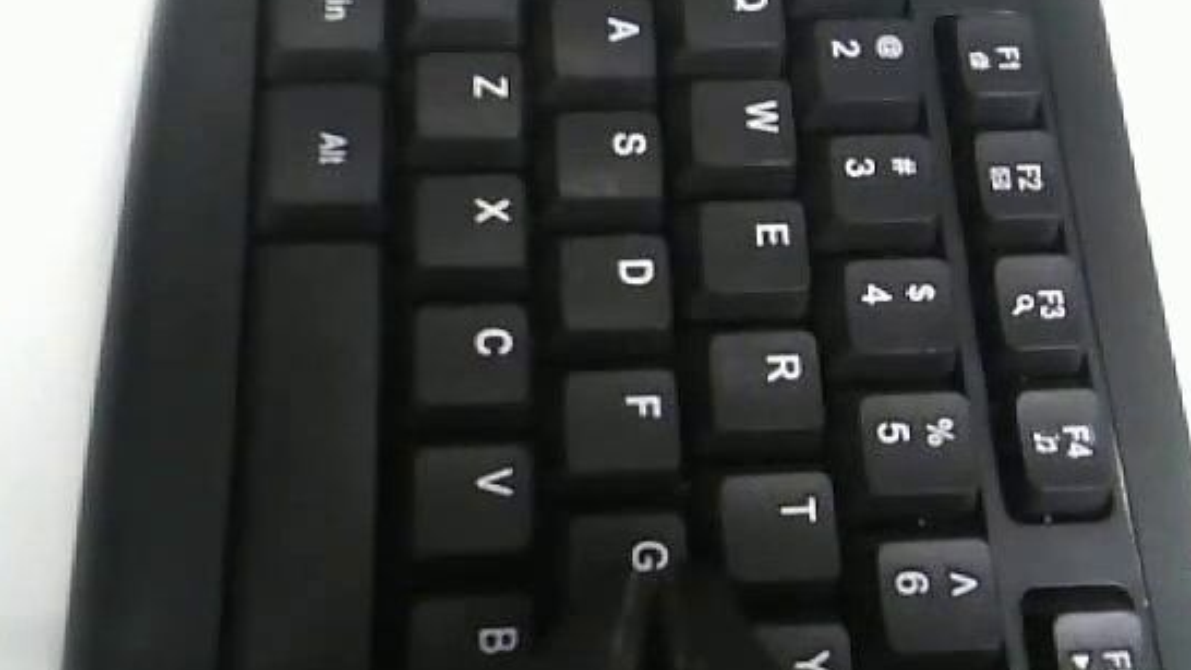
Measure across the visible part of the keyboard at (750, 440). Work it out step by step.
Physical size: about 14.3 cm
Edges: (92, 440), (1187, 440)
Size in pixels = 1187 - 92 = 1095 px
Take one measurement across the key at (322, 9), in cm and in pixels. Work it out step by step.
Physical size: about 1.7 cm
Edges: (267, 9), (385, 9)
Size in pixels = 385 - 267 = 118 px
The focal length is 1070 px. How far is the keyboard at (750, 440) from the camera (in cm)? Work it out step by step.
Distance from the camera = focal length * physical size / size in pixels = 1070 * 14.3 / 1095 = 14.0 cm
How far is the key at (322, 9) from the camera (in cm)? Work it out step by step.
Distance from the camera = focal length * physical size / size in pixels = 1070 * 1.7 / 118 = 15.4 cm
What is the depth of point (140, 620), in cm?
13.0
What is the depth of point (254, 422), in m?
0.136
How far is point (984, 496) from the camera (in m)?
0.139
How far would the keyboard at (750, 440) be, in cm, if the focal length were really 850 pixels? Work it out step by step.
Distance from the camera = focal length * physical size / size in pixels = 850 * 14.3 / 1095 = 11.1 cm
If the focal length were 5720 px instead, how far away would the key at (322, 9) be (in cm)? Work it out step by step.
Distance from the camera = focal length * physical size / size in pixels = 5720 * 1.7 / 118 = 82.4 cm
